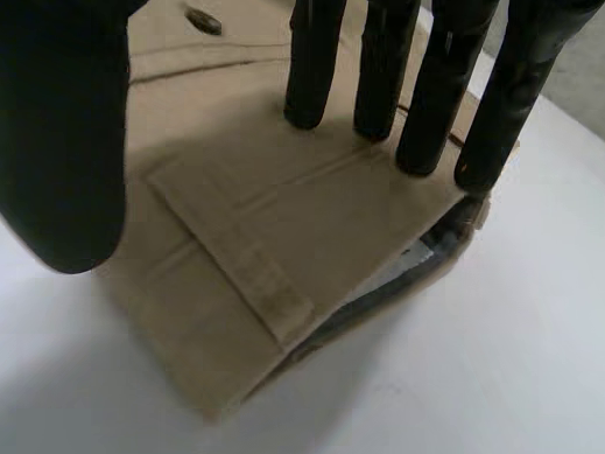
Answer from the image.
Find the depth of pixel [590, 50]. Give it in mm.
535mm
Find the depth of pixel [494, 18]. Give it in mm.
581mm
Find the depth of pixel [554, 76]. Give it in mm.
564mm
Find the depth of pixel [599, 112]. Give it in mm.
549mm
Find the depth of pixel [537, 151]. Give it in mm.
458mm
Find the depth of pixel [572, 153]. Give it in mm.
488mm
